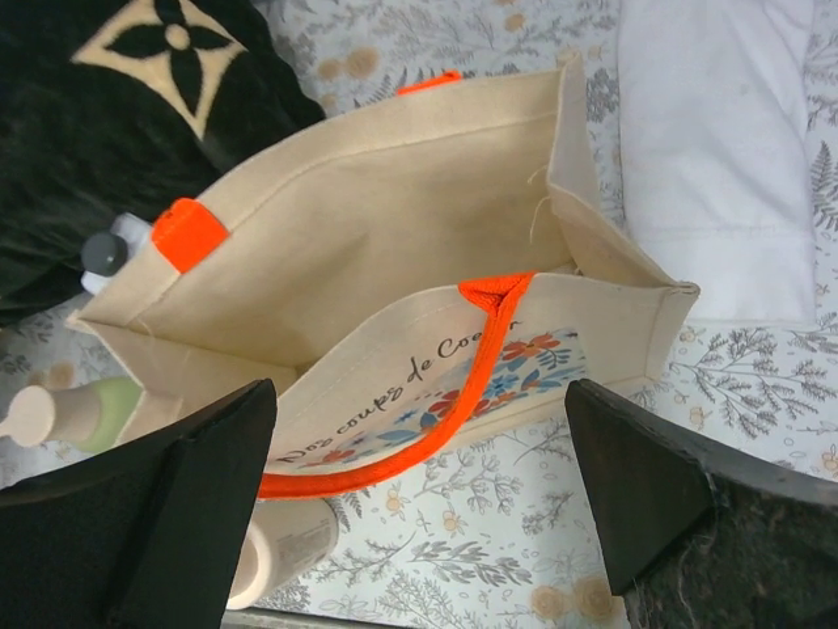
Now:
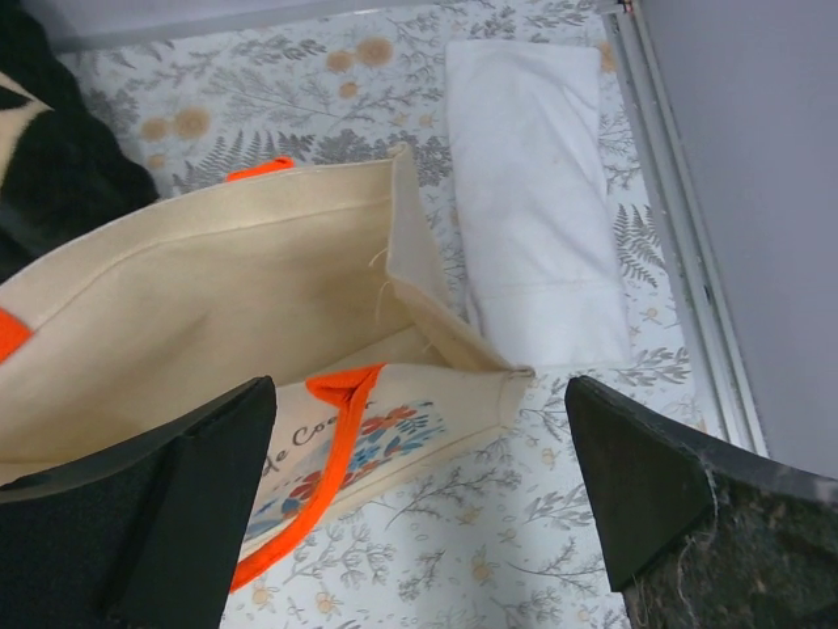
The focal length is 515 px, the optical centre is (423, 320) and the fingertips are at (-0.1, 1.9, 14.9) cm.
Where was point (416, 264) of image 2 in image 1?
[577, 181]
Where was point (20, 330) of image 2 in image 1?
[219, 231]
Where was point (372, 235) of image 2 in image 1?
[532, 154]
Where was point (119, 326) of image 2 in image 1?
[294, 237]
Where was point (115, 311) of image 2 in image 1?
[292, 221]
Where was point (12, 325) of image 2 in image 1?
[213, 225]
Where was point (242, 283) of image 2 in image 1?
[402, 203]
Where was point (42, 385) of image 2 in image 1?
[233, 282]
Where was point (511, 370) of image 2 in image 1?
[672, 285]
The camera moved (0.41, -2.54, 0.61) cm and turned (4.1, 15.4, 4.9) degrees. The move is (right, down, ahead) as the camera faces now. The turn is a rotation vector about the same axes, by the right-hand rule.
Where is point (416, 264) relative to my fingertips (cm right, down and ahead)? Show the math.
In image 1: (577, 181)
Lens distortion: small
Without the rotation = (577, 181) rotated by (-4.1, -15.4, -4.9) degrees = (423, 218)
Shift in y = 218 − 264 = -46 px
Pixels from centre = 218 − 320 = -102 px
Depth = (focal length × move down − pixels from centre × move ahead) / shift = (515 × (-2.54) − (-102) × 0.61) / (-46) = (-1308.1 − (-62.22)) / (-46) = -1245.88 / (-46) = 27.1 cm
Right of the camera = (x − centre x) × depth / focal length = (416 − 423) × 27.1 / 515 = -0.4 cm
Down from the camera = (y − centre y) × depth / focal length = (264 − 320) × 27.1 / 515 = -2.9 cm
Offset = (right, down, depth) − fingertips = (-0.4, -2.9, 27.1) − (-0.1, 1.9, 14.9) = (-0.3, -4.8, 12.2) cm
If I closed now, would that point be between the fingertips? no
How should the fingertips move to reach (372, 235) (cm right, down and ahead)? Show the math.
In image 1: (532, 154)
Lens distortion: small
Without the rotation = (532, 154) rotated by (-4.1, -15.4, -4.9) degrees = (379, 194)
Shift in y = 194 − 235 = -41 px
Pixels from centre = 194 − 320 = -126 px
Depth = (focal length × move down − pixels from centre × move ahead) / shift = (515 × (-2.54) − (-126) × 0.61) / (-41) = (-1308.1 − (-76.86)) / (-41) = -1231.24 / (-41) = 30.0 cm
Right of the camera = (x − centre x) × depth / focal length = (372 − 423) × 30.0 / 515 = -3.0 cm
Down from the camera = (y − centre y) × depth / focal length = (235 − 320) × 30.0 / 515 = -5.0 cm
Offset = (right, down, depth) − fingertips = (-3.0, -5.0, 30.0) − (-0.1, 1.9, 14.9) = (-2.9, -6.9, 15.1) cm
If I closed now, would that point be between the fingertips? no
